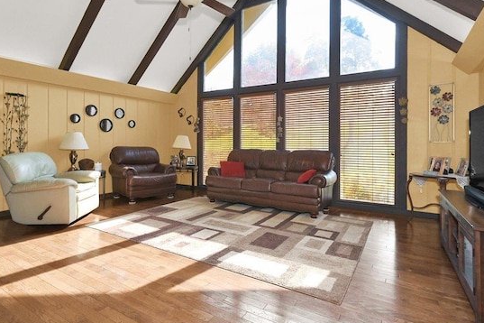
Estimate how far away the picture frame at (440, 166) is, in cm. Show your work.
Opposite edges: (428, 167), (450, 167)
Actual span ≈ 33.5 cm
Apparent span = 450 - 428 = 22 px
Focal length ≈ 270 px
Depth = focal length × actual span / apparent span = 270 × 33.5 / 22 = 411.1 cm
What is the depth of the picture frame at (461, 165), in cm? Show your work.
Opposite edges: (462, 157), (462, 176)
Actual span ≈ 26.0 cm
Apparent span = 176 - 157 = 19 px
Depth = focal length × actual span / apparent span = 270 × 26.0 / 19 = 369.5 cm
